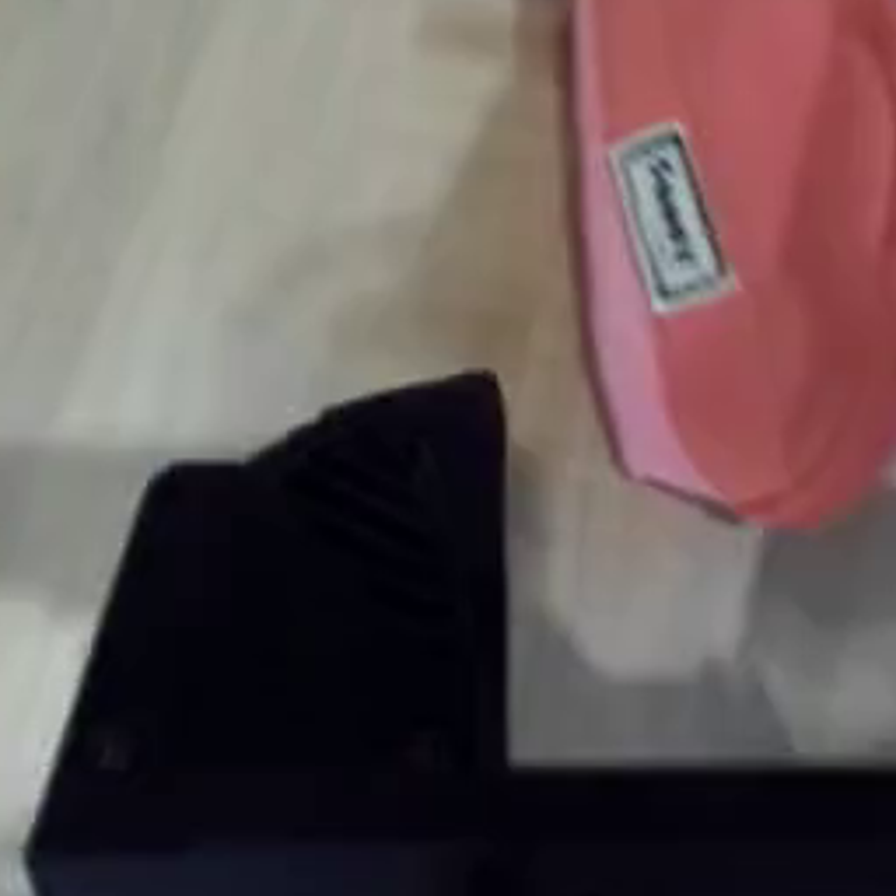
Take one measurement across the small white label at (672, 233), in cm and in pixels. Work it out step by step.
Physical span ≈ 3.6 cm
Endpoints: (640, 135), (695, 301)
Apparent span = sqrt((695 - 640)^2 + (301 - 135)^2) = 175 px
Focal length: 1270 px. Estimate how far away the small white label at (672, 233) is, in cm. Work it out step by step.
Depth = focal length * physical span / apparent span = 1270 * 3.6 / 175 = 26.1 cm
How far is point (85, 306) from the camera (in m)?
0.275
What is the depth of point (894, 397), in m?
0.234
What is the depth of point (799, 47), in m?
0.230
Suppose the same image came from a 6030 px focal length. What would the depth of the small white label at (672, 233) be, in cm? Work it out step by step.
Depth = focal length * physical span / apparent span = 6030 * 3.6 / 175 = 124.0 cm
